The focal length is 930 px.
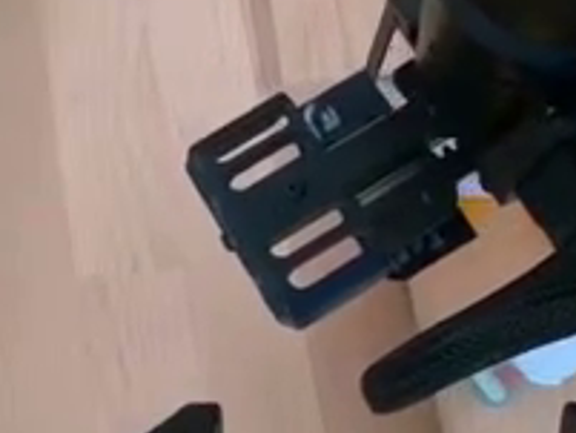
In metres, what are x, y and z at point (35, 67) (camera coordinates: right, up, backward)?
(-0.117, 0.069, -0.435)

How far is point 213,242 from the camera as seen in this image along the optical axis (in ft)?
1.356

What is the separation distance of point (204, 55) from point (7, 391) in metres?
0.180

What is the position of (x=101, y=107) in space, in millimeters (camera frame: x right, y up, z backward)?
(-86, 50, -432)

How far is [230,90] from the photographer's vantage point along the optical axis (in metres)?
0.441

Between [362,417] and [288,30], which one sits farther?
[288,30]

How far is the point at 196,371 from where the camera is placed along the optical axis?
0.392 meters

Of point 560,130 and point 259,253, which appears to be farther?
point 259,253

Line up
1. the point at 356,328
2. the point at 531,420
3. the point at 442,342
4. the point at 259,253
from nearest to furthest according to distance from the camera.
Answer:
the point at 442,342 → the point at 259,253 → the point at 531,420 → the point at 356,328

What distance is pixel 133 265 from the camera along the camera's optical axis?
40.6cm

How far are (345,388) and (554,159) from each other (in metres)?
0.218

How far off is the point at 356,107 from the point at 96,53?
0.232m

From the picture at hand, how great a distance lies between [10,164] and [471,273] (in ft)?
0.683

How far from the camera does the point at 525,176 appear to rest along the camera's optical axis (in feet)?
0.679

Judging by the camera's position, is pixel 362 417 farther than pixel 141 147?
No

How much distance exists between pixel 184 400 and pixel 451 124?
0.201 meters

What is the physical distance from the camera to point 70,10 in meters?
0.448

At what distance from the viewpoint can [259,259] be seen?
0.227 metres

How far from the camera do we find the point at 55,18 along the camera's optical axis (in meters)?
0.446

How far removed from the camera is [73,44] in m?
0.442

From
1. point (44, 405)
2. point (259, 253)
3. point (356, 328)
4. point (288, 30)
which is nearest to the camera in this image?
point (259, 253)

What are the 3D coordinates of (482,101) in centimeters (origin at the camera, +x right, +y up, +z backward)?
(4.5, 2.6, -21.4)
